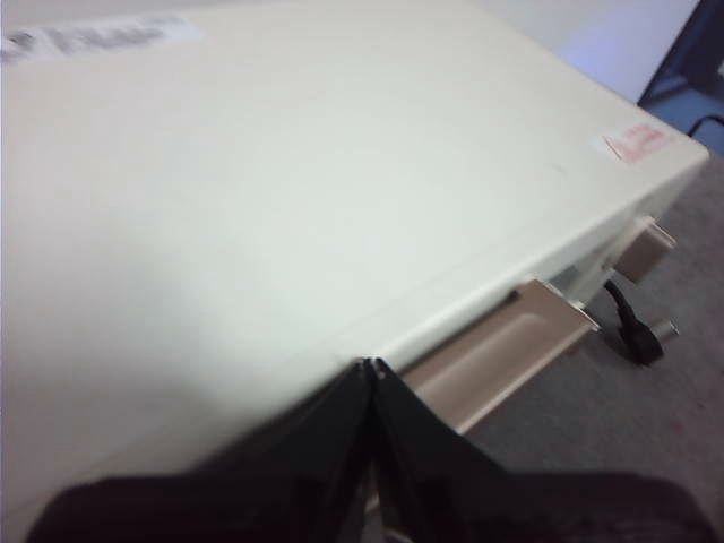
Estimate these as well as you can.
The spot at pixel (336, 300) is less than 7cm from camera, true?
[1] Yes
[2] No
2
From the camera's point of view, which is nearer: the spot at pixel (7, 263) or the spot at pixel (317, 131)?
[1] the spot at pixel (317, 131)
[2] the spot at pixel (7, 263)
2
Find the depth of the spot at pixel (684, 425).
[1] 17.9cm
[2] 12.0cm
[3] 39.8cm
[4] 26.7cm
3
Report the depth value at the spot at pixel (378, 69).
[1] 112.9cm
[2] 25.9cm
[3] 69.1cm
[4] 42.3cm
2
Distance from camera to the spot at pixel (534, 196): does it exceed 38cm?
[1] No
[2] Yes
1
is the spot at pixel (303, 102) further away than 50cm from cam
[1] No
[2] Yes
1
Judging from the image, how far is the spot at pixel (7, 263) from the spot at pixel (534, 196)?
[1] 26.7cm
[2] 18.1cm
2
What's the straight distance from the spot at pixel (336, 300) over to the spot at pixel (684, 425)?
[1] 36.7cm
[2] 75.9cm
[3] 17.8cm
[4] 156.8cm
1
